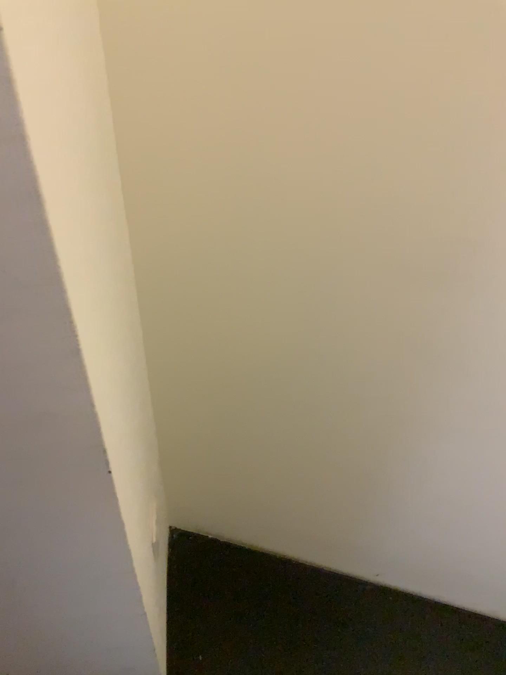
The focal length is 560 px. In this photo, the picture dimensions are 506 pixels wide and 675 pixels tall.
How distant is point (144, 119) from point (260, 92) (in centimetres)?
16

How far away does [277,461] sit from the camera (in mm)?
1180

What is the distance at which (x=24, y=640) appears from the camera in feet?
3.07

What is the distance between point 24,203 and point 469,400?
755 mm

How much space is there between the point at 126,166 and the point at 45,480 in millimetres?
429

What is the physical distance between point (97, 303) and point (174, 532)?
42.0 inches

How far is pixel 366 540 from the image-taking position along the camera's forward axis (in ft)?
4.25

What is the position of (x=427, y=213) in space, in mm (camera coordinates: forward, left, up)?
(711, -221, 147)

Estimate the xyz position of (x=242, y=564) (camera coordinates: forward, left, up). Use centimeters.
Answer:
(144, 2, -60)

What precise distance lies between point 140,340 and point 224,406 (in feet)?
0.72

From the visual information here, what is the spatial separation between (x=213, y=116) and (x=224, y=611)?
1.15m

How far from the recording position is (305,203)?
0.75 metres

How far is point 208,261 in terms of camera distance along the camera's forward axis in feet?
2.85

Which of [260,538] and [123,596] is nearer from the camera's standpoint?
[123,596]

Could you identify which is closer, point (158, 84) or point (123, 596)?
point (158, 84)

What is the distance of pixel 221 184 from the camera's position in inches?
30.3

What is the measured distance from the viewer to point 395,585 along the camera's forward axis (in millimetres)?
1391

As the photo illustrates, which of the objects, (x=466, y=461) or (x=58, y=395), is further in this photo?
(x=466, y=461)

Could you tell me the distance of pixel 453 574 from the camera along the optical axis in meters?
1.29

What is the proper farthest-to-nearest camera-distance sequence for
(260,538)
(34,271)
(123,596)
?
(260,538) → (123,596) → (34,271)

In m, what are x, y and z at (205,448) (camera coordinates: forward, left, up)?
(1.23, 0.10, -0.26)

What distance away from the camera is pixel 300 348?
3.08 feet

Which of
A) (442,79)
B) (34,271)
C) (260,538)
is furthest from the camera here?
(260,538)
